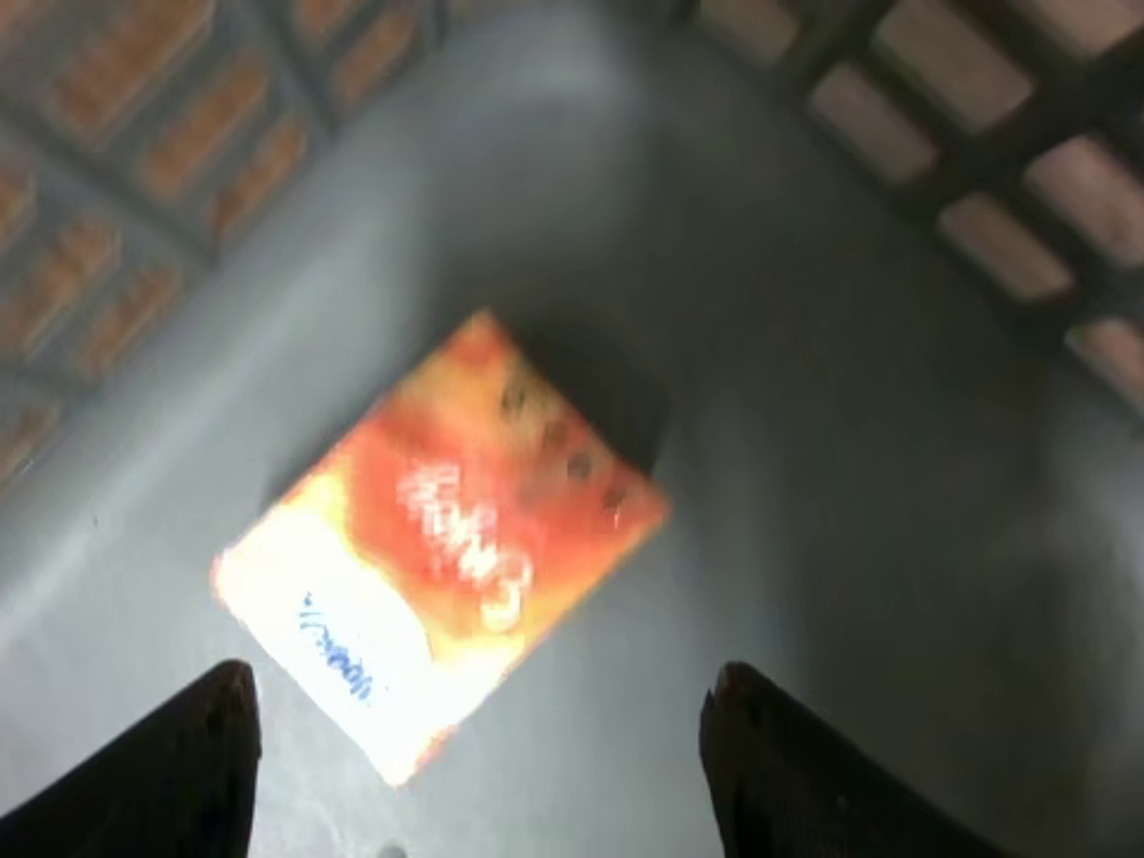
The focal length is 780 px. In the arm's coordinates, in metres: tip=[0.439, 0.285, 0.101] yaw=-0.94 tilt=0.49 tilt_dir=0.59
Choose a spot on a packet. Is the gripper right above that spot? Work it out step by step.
Packet: at (463, 515)
Where the gripper would land: (466, 625)
Gap right in the image ≈ 0.000 m
Gap up in the image ≈ 0.020 m
Image right, in the arm's axes = (cos(yaw), sin(yaw)) = (cos(-0.94), sin(-0.94)) = (0.590, -0.808)
Image up, in the arm's axes = (-sin(yaw), cos(yaw)) = (0.808, 0.590)
Move = gap right × image right + gap up × image up = 0.000 × (0.590, -0.808) + 0.020 × (0.808, 0.590) = (0.016, 0.012) m
New position = tip + move = (0.439, 0.285) + (0.016, 0.012) = (0.455, 0.297) m
Distance to move = √(0.016² + 0.012²) = 0.02000 m
Lined up (within 0.02 m)? 0.02000 ≥ 0.02, so no
